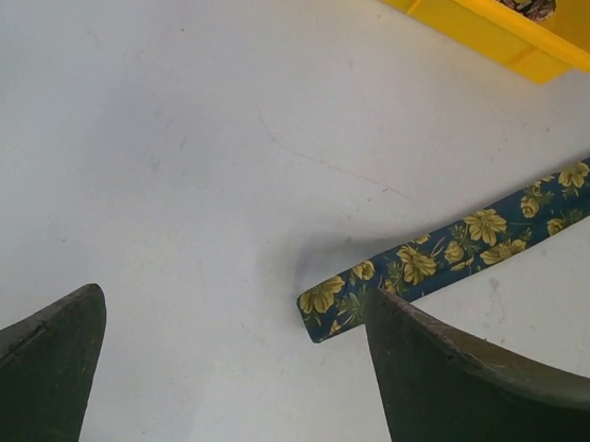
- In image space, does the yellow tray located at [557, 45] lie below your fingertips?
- No.
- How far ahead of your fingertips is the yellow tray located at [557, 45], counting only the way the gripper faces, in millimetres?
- Only counting the approach direction, the yellow tray located at [557, 45] is forward of the fingertip plane by 324 millimetres.
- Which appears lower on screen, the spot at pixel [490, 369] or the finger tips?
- The spot at pixel [490, 369] is lower in the image.
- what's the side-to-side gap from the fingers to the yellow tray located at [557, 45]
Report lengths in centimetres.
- Centering the tool tip on the yellow tray located at [557, 45] calls for a sideways translation of 29.9 centimetres right.
